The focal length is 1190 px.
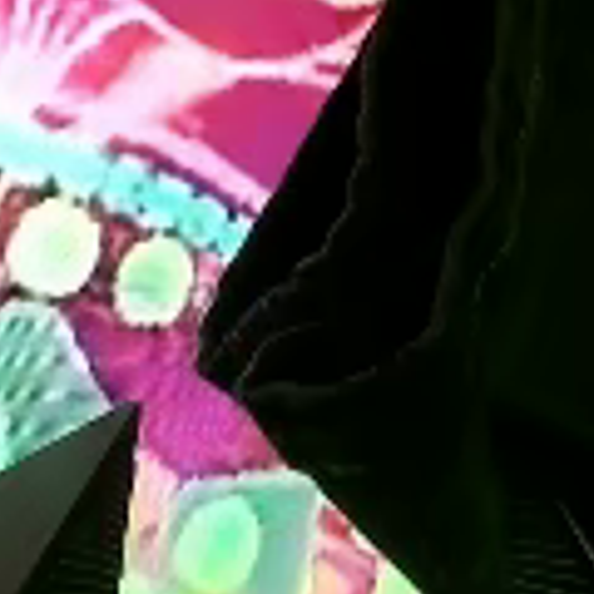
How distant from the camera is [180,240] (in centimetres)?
21.1

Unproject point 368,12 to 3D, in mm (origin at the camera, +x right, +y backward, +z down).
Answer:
(14, -229, -55)

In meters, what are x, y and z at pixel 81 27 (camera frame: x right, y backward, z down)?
(-0.035, -0.192, -0.044)

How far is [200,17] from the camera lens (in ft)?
0.676

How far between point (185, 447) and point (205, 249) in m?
0.037

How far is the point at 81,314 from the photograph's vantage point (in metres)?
0.201

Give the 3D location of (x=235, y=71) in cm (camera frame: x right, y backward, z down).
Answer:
(-1.1, -21.2, -4.1)

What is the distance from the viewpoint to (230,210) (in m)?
0.217

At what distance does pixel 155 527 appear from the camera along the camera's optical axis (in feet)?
0.718

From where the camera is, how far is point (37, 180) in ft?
0.629

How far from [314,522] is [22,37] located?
114mm

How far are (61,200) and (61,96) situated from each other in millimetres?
17

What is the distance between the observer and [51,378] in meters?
0.200

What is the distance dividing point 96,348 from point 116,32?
54 millimetres

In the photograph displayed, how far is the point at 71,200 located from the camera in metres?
0.197

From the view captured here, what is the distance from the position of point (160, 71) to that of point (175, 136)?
0.012 meters

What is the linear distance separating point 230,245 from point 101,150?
32 millimetres

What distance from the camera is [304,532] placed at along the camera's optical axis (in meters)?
0.242
